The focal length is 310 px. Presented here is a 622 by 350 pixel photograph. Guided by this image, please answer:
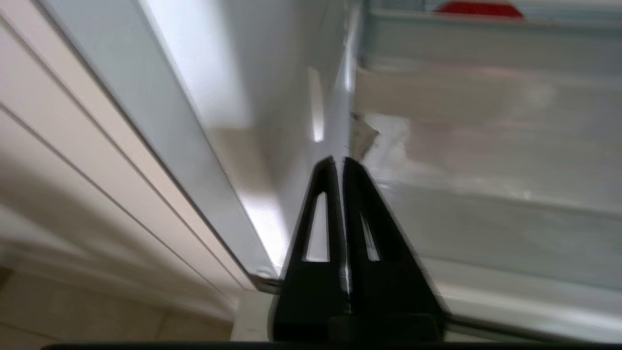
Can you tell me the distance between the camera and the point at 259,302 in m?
0.252

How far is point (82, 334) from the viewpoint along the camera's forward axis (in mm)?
945
